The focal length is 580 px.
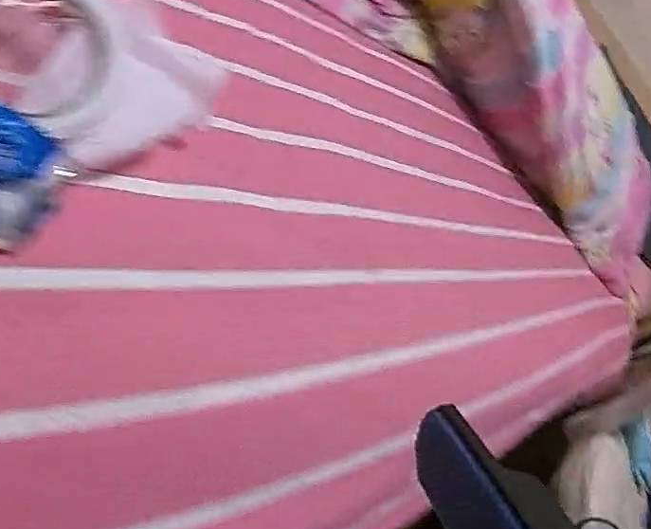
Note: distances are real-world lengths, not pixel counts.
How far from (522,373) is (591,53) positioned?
75.5cm

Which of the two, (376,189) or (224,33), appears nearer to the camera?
(224,33)

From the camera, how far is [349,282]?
44.5 cm

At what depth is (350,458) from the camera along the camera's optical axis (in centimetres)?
38.6

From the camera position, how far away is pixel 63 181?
28.8 centimetres

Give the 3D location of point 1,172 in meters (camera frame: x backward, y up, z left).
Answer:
(-0.220, 0.040, 0.137)

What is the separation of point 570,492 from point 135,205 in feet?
2.445

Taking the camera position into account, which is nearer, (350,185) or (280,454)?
(280,454)

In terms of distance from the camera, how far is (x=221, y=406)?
1.003 ft

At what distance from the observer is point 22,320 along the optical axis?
9.18 inches

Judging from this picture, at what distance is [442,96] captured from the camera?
0.895 meters

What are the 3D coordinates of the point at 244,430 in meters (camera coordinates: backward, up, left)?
(-0.314, -0.092, 0.043)

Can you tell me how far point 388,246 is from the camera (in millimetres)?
522

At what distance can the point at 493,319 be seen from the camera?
2.057 ft

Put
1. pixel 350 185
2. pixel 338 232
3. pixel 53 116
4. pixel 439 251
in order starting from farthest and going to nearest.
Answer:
1. pixel 439 251
2. pixel 350 185
3. pixel 338 232
4. pixel 53 116

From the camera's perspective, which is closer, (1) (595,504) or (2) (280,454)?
(2) (280,454)

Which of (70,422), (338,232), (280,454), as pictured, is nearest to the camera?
(70,422)

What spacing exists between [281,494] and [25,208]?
221 mm

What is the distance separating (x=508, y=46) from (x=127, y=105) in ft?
2.371

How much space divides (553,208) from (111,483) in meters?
1.038

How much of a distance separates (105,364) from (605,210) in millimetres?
1096

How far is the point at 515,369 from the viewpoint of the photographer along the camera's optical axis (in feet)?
2.045

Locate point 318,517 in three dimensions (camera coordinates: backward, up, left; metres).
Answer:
(-0.361, -0.165, -0.002)
